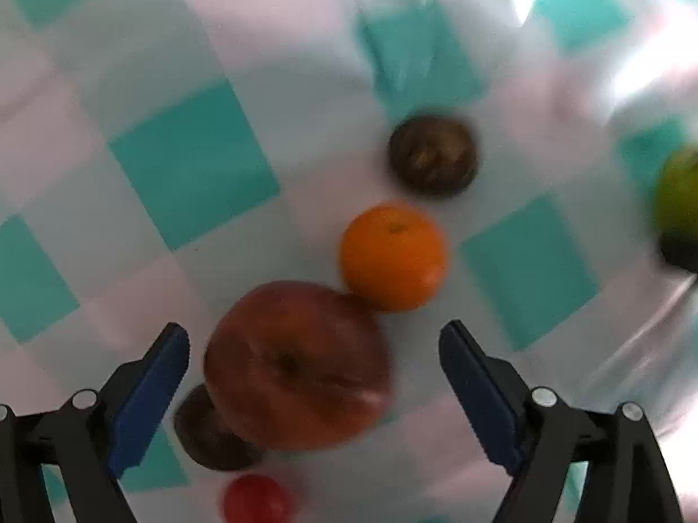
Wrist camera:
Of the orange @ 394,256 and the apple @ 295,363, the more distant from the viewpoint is the orange.
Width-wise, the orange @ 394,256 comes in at 0.04 metres.
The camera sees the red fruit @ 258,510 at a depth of 0.12 metres.
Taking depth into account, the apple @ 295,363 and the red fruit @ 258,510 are 0.09 metres apart.
